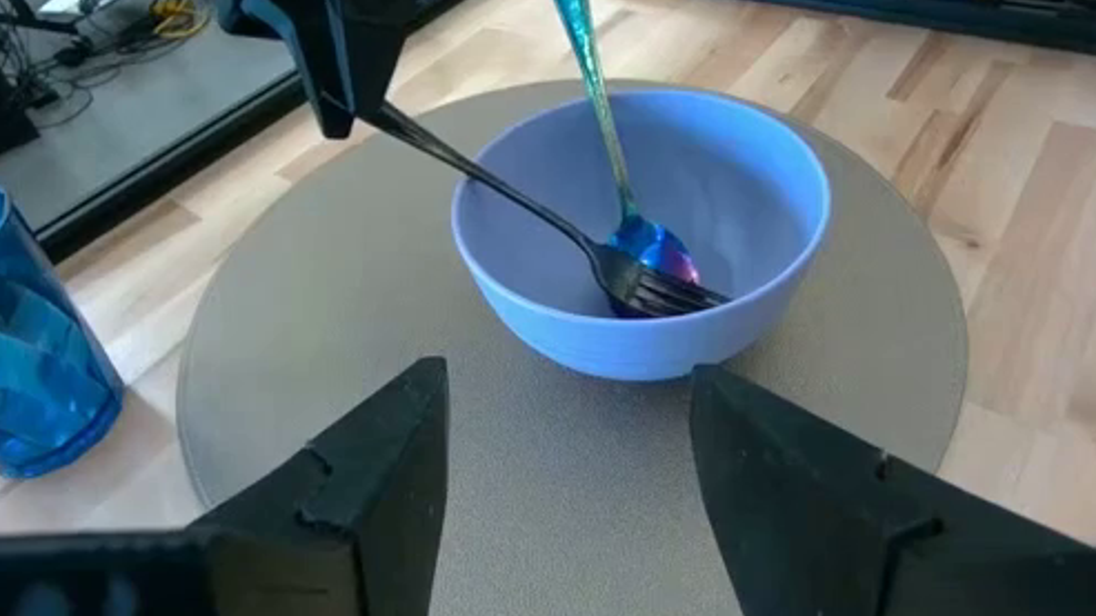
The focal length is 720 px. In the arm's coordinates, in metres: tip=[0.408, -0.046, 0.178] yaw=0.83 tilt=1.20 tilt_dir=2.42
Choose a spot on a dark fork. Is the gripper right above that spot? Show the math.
Dark fork: at (621, 276)
Spot straight below the gripper: below the image
Error right in the image ≈ 0.029 m
Error up in the image ≈ 0.161 m
Image right, in the arm's axes = (cos(yaw), sin(yaw)) = (cos(0.83), sin(0.83)) = (0.675, 0.738)
Image up, in the arm's axes = (-sin(yaw), cos(yaw)) = (-0.738, 0.675)
Move = error right * image right + error up * image up = 0.029 * (0.675, 0.738) + 0.161 * (-0.738, 0.675) = (-0.099, 0.130) m
Target = tip + move = (0.408, -0.046) + (-0.099, 0.130) = (0.309, 0.084) m
Distance to move = sqrt((-0.099)^2 + 0.130^2) = 0.163 m
Lined up (within 0.02 m)? 0.163 >= 0.02, so no
